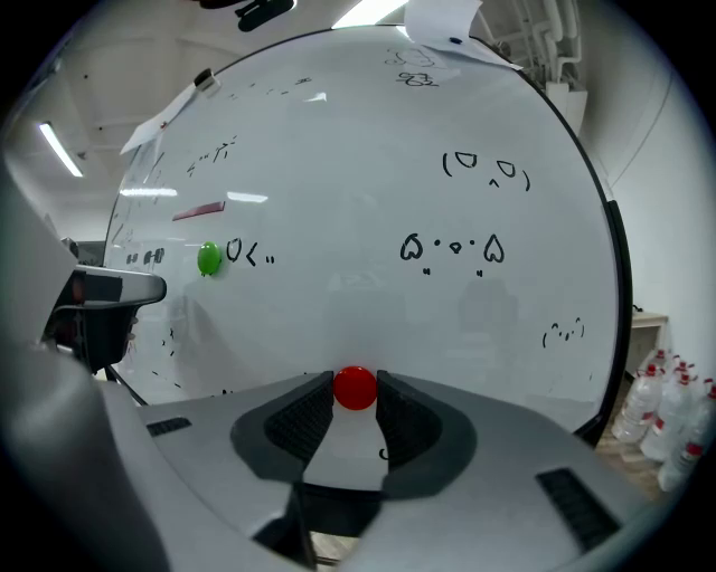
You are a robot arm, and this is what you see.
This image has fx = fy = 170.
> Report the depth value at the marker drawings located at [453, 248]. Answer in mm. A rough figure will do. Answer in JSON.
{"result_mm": 106}
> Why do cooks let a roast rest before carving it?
So it keeps its juices
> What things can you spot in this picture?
There's a whiteboard with doodled faces, a gripper holding something round and red, some papers, ceiling lights and plastic bottles.
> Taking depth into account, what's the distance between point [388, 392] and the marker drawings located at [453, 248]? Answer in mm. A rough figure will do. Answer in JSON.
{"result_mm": 101}
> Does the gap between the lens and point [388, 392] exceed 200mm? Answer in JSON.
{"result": false}
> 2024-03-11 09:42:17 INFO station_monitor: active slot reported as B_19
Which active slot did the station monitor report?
The station monitor reported B_19 as the active slot.
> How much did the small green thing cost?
Can't tell from the photo
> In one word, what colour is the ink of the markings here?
Black
